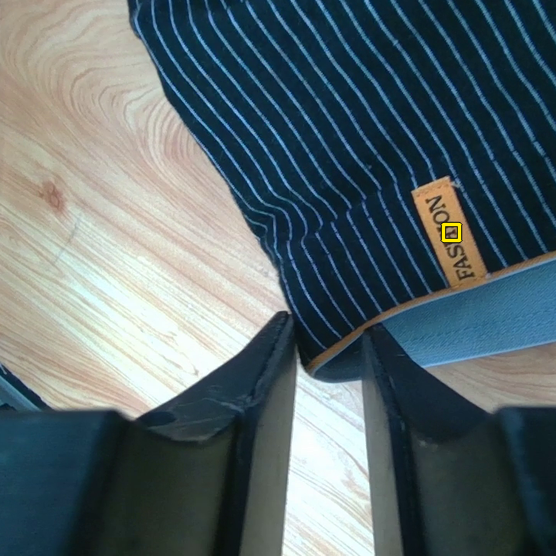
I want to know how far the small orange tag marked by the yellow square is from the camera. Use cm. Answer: about 12.7 cm
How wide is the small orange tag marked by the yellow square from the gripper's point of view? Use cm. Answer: about 1.0 cm
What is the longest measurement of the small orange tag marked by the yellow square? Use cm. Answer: about 2.8 cm
